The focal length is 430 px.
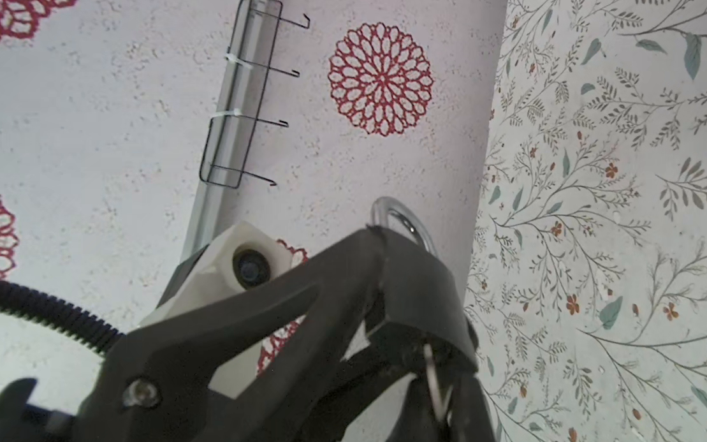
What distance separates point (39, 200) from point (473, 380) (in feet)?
2.100

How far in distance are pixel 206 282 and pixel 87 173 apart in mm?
498

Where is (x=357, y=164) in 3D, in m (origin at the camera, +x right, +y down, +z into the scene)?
(0.011, -0.083, 0.669)

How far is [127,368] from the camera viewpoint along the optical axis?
12.5 cm

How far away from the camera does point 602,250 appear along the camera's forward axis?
361 mm

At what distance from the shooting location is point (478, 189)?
707 mm

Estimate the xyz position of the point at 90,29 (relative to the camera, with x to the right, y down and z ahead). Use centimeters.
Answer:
(-32.1, -23.1, 59.4)

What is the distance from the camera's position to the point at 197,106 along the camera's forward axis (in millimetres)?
620

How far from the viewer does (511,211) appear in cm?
52.6

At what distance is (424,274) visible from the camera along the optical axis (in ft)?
0.353

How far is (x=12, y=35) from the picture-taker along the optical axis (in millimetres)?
582

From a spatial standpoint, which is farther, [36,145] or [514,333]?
[36,145]

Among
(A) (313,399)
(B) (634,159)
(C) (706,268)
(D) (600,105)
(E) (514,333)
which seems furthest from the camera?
(E) (514,333)

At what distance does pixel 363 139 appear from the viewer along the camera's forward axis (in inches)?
26.28

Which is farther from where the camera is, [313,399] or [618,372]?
[618,372]

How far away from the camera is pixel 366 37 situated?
0.659m

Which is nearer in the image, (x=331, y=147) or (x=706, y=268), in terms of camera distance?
(x=706, y=268)

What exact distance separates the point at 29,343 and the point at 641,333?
65.8 centimetres

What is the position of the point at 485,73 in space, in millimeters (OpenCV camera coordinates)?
(231, -242, 697)

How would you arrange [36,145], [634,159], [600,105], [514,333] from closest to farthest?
[634,159] → [600,105] → [514,333] → [36,145]

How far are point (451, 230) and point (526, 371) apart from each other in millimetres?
282

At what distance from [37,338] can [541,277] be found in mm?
584

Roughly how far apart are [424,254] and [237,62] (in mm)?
557
